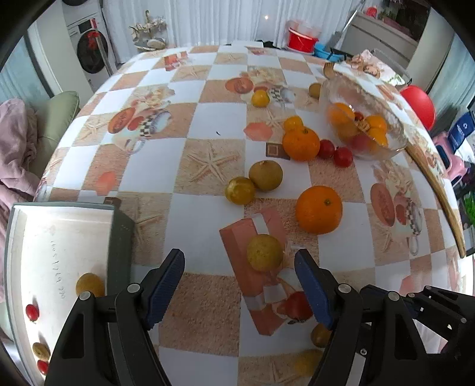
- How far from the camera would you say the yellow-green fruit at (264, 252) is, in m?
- 0.118 metres, roughly.
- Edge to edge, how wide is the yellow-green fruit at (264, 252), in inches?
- It's about 1.0 inches across.
